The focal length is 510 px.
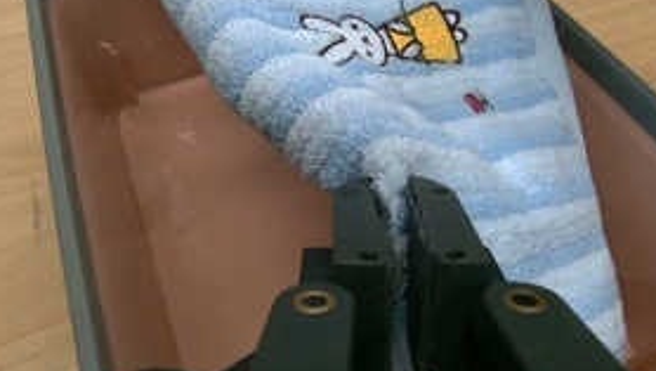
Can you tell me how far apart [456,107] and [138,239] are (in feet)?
0.485

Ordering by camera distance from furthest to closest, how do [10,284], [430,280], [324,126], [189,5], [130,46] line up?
[130,46] > [10,284] > [189,5] > [324,126] > [430,280]

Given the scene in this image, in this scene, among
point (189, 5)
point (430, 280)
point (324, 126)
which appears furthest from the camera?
point (189, 5)

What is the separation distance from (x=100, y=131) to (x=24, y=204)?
5.8cm

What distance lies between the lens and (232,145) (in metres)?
0.272

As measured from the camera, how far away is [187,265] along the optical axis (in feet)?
0.756

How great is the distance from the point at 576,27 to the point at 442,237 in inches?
6.13

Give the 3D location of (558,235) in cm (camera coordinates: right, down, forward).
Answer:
(6.8, 1.5, 15.0)

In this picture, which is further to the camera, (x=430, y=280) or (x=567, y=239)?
(x=567, y=239)

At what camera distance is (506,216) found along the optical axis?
0.463 ft

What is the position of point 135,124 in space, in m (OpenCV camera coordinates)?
(-0.104, -0.033, 0.279)

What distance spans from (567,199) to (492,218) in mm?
35

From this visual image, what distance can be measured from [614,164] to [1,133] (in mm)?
298

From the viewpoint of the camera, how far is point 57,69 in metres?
0.189

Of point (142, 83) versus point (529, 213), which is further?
point (142, 83)

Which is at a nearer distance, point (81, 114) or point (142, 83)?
point (81, 114)

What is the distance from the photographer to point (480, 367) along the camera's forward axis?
2.90 inches

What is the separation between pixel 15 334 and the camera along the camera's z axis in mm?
213

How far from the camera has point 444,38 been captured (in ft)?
0.548

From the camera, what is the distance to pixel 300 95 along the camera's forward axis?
0.123 metres

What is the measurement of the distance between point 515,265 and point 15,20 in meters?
0.346

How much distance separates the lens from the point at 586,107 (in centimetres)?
19.9

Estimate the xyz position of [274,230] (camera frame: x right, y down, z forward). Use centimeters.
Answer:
(-2.5, 2.1, 24.2)
